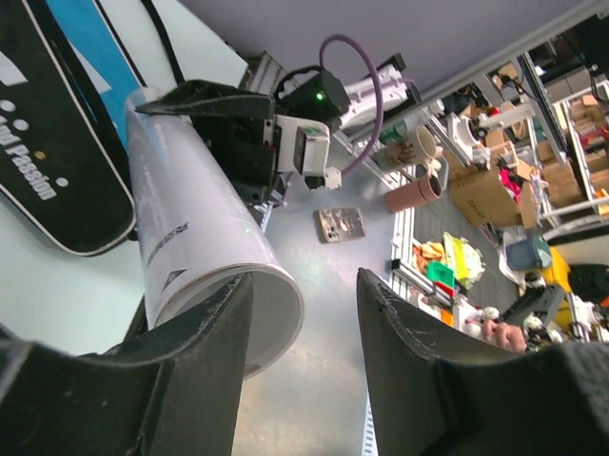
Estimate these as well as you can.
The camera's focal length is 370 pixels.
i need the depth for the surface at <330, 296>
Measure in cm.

75.1 cm

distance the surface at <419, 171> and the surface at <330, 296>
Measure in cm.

63.1 cm

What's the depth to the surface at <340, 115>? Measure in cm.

42.9 cm

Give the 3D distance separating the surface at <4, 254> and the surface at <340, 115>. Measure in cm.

40.8 cm

